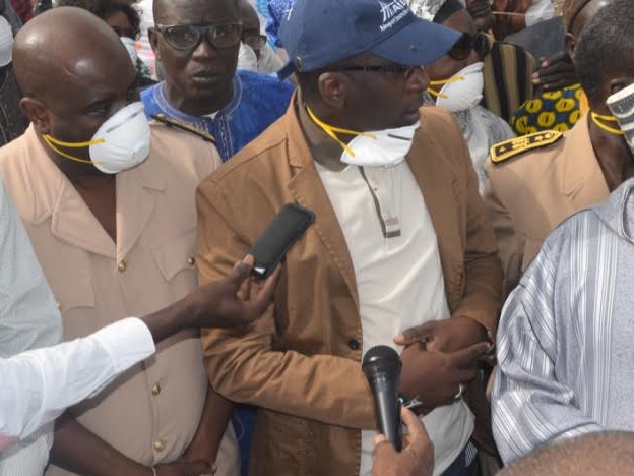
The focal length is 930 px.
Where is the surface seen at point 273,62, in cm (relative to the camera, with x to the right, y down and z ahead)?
(-23, -94, 500)

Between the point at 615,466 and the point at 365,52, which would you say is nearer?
the point at 615,466

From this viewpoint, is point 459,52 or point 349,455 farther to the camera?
point 459,52

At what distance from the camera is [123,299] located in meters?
2.70

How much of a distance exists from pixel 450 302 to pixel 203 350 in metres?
0.76

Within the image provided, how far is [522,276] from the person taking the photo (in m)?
2.63

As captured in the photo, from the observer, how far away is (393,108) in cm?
273

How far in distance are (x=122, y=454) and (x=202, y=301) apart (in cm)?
61

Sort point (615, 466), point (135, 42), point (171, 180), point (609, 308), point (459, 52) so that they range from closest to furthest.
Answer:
point (615, 466) → point (609, 308) → point (171, 180) → point (459, 52) → point (135, 42)

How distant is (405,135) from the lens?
2.73 metres

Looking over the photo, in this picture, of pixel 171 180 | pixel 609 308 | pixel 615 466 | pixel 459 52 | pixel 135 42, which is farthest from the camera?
pixel 135 42

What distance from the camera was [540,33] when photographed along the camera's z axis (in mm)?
4542

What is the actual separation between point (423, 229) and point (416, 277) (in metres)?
0.15

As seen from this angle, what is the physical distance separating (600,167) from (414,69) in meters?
0.68

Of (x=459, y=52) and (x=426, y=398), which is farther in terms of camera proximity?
(x=459, y=52)

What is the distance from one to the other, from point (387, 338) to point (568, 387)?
51 centimetres

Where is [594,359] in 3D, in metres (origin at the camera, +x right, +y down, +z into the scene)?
(0.70, 0.31, 2.43)

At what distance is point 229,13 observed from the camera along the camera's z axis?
12.1 feet

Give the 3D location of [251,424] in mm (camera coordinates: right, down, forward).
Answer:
(-231, 653, 3275)

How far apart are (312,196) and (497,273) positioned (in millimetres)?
659

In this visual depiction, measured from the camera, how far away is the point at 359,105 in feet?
8.90

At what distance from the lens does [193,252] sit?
111 inches

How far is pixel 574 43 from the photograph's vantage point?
376 cm
